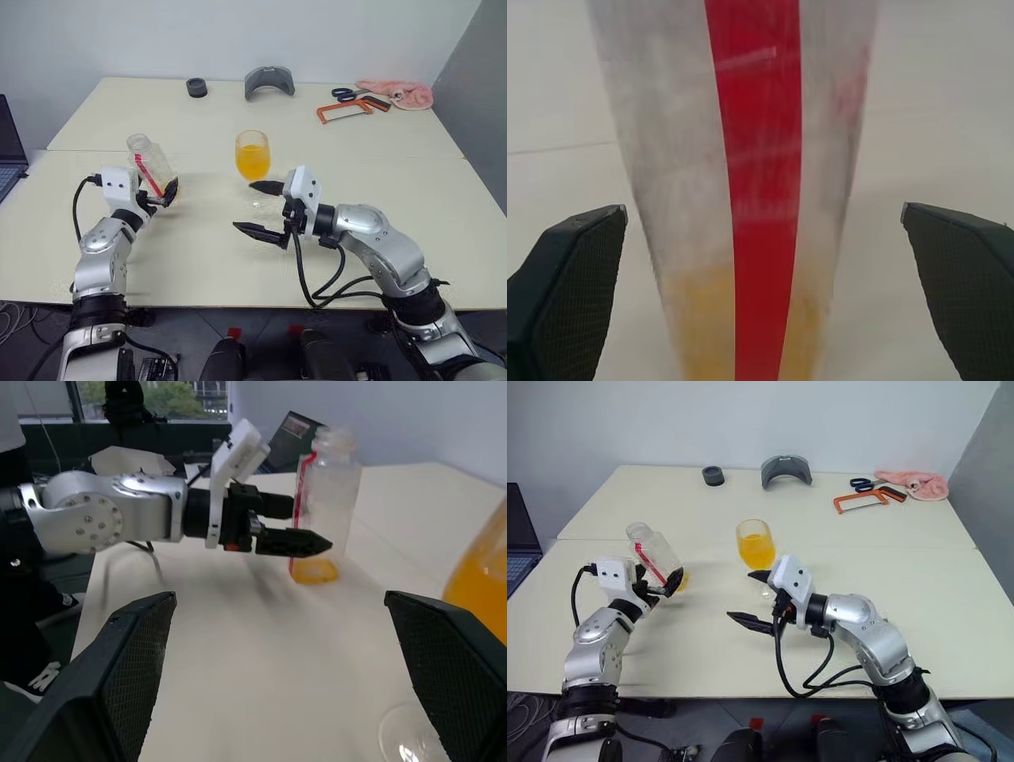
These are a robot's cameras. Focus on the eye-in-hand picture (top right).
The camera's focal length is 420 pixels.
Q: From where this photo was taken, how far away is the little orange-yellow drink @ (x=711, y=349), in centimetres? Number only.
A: 11.6
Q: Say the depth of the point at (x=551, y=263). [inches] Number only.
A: 2.6
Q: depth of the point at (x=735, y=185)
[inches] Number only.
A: 3.3
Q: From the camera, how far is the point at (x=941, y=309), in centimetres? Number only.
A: 8.9
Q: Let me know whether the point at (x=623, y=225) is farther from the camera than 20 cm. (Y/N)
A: N
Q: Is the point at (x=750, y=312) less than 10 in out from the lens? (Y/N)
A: Y
